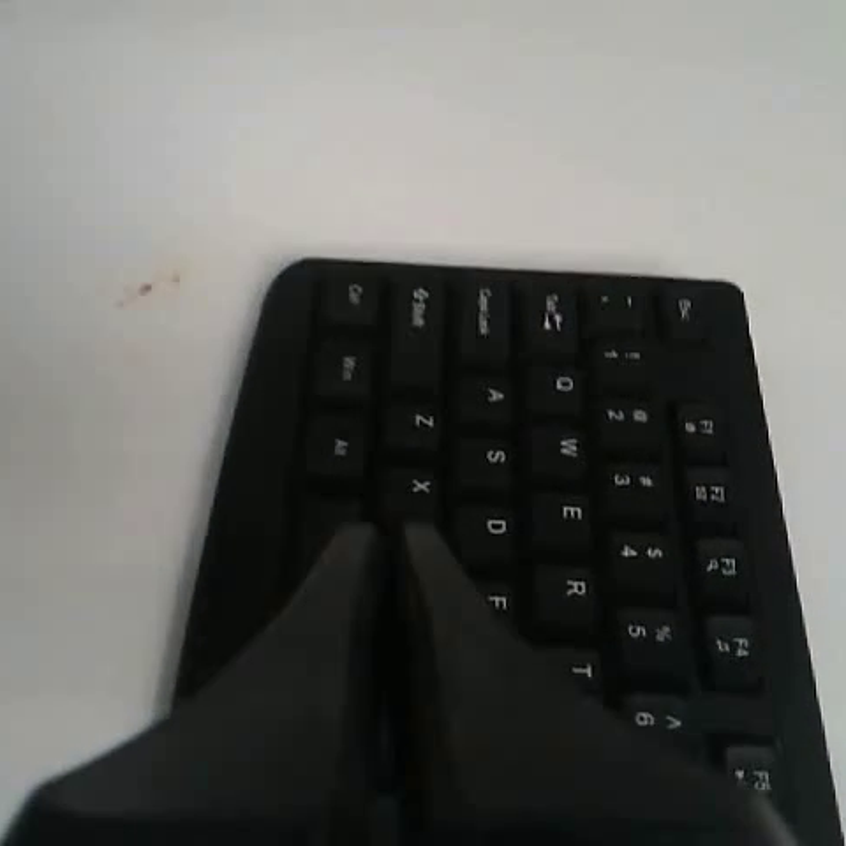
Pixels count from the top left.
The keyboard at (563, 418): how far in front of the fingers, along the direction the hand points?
4.5 in.
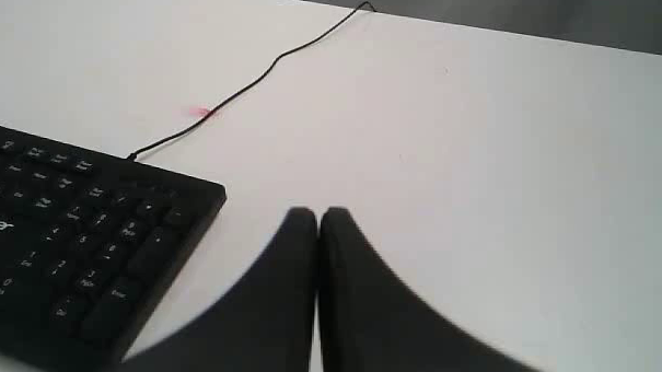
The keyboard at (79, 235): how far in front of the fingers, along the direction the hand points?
6.9 in.
